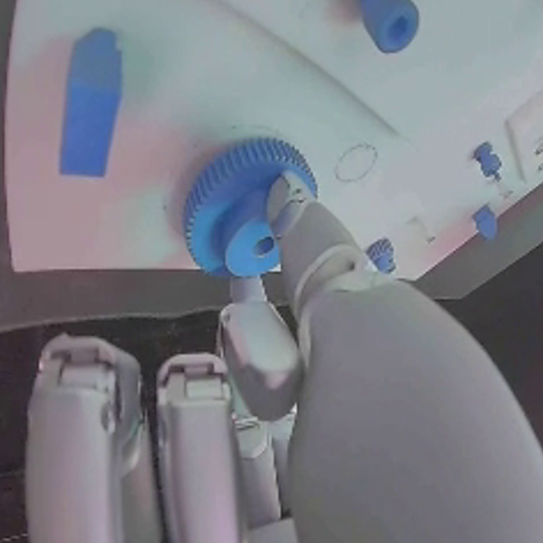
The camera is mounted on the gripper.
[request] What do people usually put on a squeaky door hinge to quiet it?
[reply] A little oil
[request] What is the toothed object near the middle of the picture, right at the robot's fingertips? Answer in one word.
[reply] Gear
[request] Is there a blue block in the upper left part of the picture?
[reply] Yes, there is a blue block in the upper left.
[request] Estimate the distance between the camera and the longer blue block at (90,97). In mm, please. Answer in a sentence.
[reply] The range from the camera to the longer blue block at (90,97) is 59 millimeters.
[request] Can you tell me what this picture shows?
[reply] A grey robotic hand is touching a blue gear on a pale surface, with several other blue parts around it.
